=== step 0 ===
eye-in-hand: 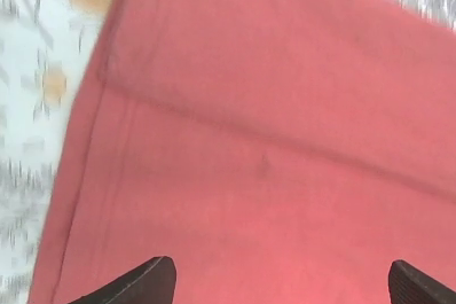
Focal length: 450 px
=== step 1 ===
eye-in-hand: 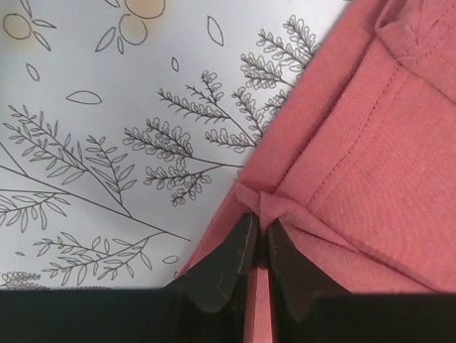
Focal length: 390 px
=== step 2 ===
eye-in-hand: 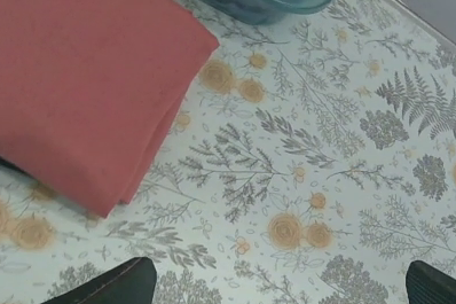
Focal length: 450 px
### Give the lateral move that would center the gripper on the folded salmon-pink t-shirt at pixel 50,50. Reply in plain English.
I'd say 19 cm to the left.

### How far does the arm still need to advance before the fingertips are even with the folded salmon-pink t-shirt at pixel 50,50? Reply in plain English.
That'd be 25 cm.

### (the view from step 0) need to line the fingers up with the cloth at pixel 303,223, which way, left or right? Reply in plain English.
Easy: right.

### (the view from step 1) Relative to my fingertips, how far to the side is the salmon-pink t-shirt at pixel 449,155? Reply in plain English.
Something like 7 cm to the right.

